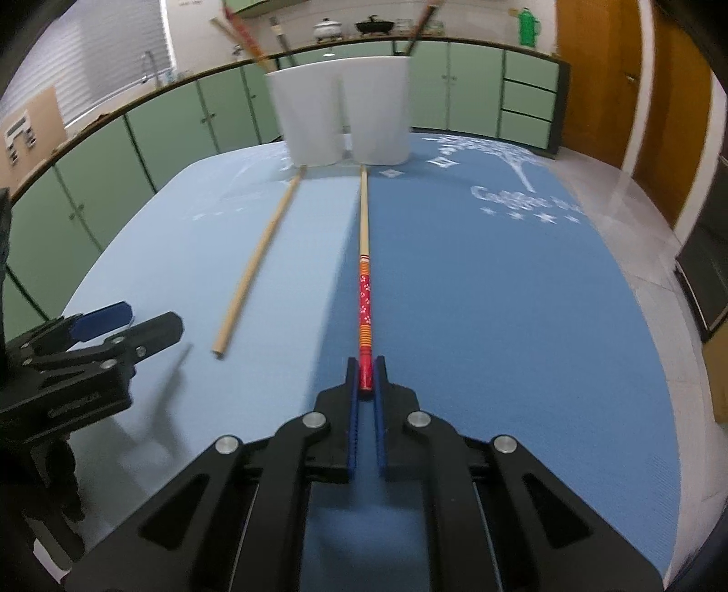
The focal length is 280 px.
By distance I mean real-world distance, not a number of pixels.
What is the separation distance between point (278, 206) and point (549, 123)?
2.022m

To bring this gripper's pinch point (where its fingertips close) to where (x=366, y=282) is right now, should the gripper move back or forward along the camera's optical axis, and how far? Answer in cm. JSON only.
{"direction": "forward", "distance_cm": 3.1}

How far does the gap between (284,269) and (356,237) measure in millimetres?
56

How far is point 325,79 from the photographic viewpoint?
0.674 ft

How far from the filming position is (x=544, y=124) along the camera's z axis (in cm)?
131.9

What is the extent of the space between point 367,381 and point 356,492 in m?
0.050

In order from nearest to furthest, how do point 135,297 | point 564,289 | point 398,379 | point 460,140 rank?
point 398,379, point 564,289, point 135,297, point 460,140

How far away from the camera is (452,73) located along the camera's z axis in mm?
1312

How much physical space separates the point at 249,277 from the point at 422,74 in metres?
1.967

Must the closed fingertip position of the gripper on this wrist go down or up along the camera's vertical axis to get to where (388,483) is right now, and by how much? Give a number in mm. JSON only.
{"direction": "down", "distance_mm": 39}

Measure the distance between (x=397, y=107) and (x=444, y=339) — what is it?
22.3cm

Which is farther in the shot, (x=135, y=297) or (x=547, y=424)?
(x=135, y=297)

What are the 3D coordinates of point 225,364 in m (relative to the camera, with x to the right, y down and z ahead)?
(-0.077, 0.037, 0.138)

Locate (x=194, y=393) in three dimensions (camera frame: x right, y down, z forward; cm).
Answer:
(-9.4, 5.3, 12.7)

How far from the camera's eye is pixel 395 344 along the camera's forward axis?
0.138m

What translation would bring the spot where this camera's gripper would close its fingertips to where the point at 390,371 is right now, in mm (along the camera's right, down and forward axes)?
(11, -2, 0)

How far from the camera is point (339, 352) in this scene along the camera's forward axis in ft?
0.455

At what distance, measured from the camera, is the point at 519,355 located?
0.126 meters

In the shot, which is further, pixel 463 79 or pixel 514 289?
pixel 463 79

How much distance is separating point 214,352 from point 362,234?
12.2 centimetres

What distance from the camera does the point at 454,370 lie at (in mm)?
126

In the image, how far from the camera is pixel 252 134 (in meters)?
1.600

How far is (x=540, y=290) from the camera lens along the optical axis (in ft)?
0.498

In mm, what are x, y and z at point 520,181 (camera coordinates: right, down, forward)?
(163, -122, 242)

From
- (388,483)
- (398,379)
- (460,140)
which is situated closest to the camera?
(388,483)

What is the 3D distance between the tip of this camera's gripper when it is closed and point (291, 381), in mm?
38

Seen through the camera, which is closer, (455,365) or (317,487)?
(317,487)
